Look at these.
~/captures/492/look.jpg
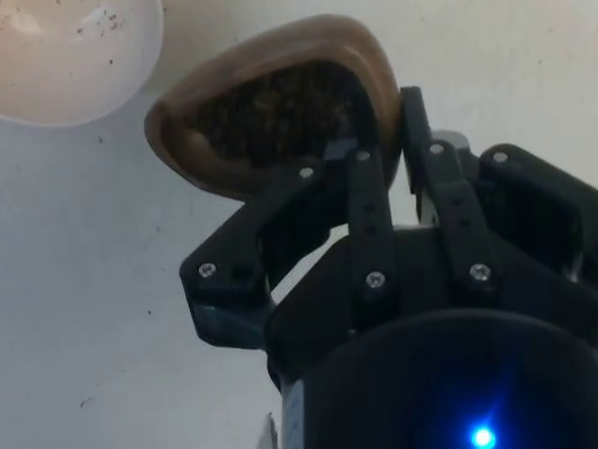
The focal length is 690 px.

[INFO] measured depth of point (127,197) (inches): 18.0
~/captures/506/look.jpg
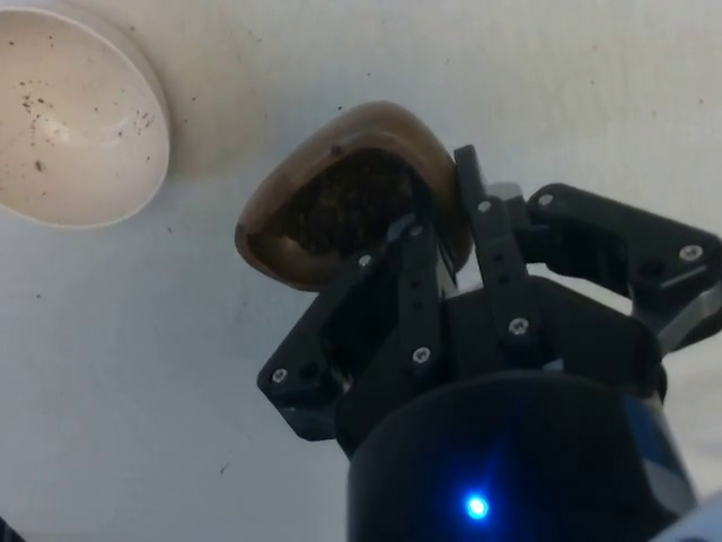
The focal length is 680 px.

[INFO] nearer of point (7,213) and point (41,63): point (41,63)
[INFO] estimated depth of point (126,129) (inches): 15.7
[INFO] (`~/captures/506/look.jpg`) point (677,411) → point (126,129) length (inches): 17.9
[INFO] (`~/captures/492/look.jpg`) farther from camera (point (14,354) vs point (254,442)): point (254,442)
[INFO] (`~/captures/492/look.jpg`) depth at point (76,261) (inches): 19.1
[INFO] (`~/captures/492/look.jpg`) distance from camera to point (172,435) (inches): 24.2
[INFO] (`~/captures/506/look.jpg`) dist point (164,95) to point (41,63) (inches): 3.0
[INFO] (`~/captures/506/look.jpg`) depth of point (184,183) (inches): 16.8
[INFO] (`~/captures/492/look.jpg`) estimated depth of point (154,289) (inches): 20.0
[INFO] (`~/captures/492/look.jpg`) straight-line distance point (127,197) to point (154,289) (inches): 3.3
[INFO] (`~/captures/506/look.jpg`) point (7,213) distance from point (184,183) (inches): 4.7
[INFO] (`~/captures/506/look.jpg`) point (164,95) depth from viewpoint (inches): 14.2
